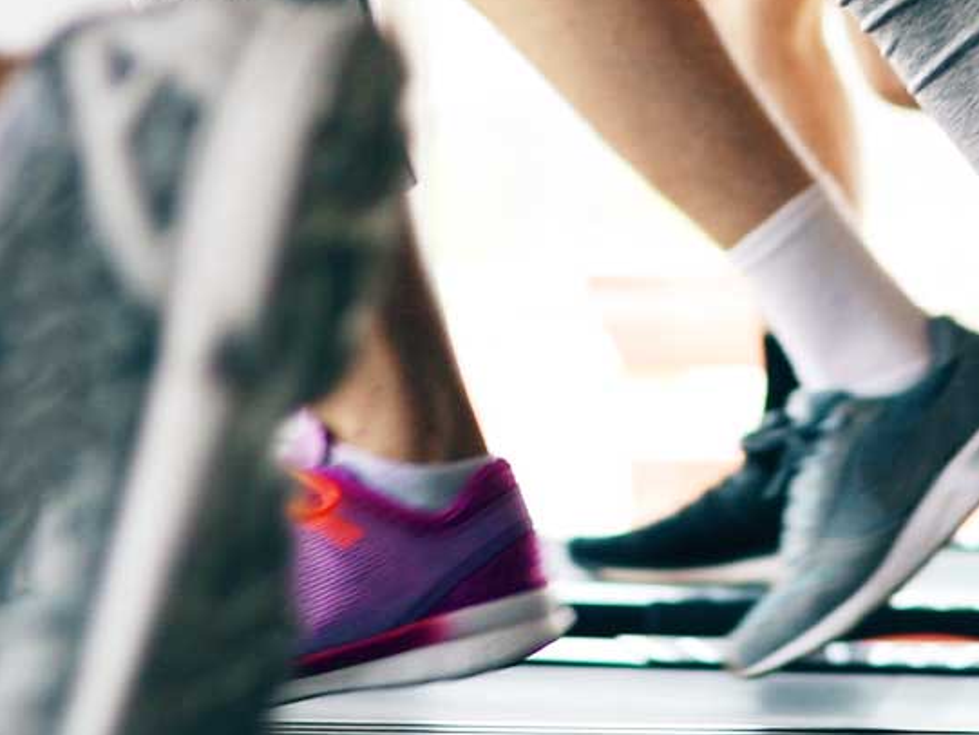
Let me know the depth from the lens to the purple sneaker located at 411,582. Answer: 151.1 centimeters.
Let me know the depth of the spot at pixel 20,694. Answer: 103.5 centimeters.
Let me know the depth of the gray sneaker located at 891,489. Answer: 180.7 centimeters.
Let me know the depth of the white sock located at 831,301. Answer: 189.6 centimeters.
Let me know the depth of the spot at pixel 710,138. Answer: 196.8 centimeters.
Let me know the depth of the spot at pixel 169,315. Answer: 103.4 centimeters.
